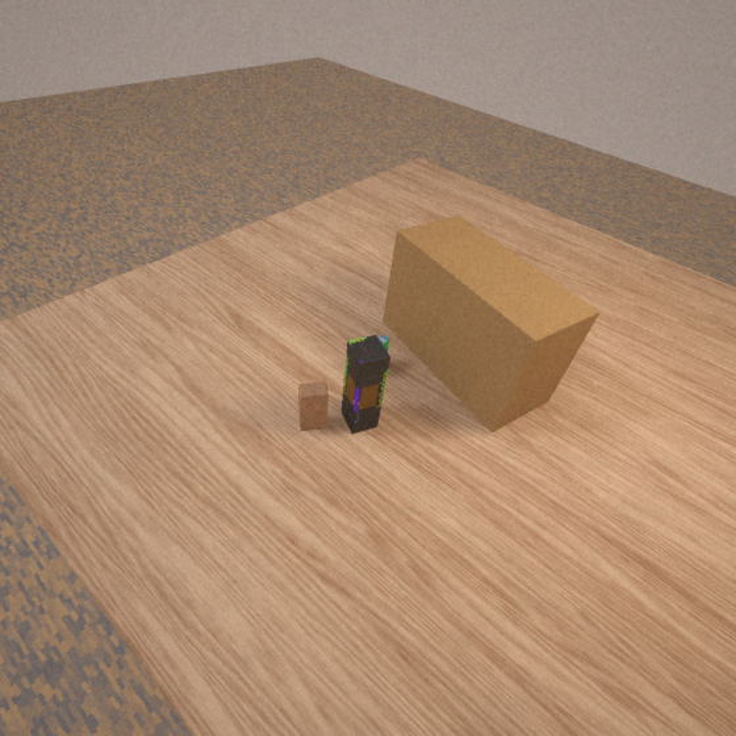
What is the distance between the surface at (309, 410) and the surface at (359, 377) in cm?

8.6

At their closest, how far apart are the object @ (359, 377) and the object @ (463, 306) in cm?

12.3

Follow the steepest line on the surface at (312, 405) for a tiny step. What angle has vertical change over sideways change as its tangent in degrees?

90

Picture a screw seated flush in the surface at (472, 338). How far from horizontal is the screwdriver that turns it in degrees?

0

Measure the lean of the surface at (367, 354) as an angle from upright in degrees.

89

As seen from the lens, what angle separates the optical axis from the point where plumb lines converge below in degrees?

45

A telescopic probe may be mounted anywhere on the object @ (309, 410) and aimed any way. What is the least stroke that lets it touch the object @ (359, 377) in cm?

2.3

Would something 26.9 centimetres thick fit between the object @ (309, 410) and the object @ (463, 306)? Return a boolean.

false

